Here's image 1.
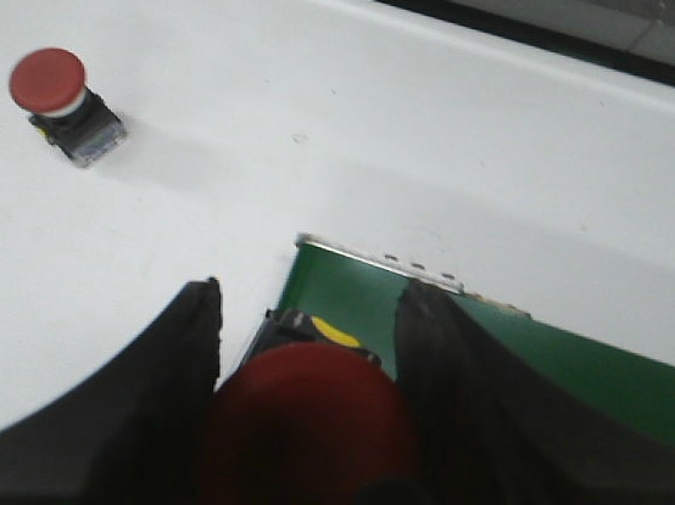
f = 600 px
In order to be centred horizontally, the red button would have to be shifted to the right.
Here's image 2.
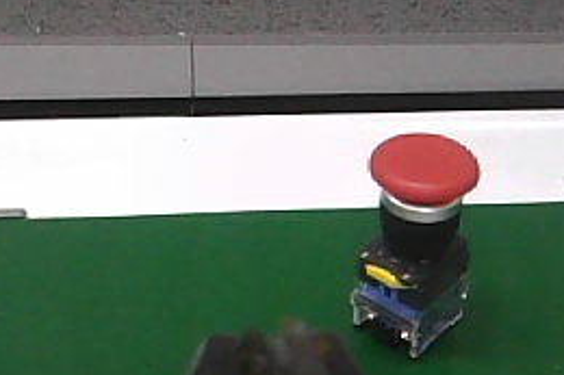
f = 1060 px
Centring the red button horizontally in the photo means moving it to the left.
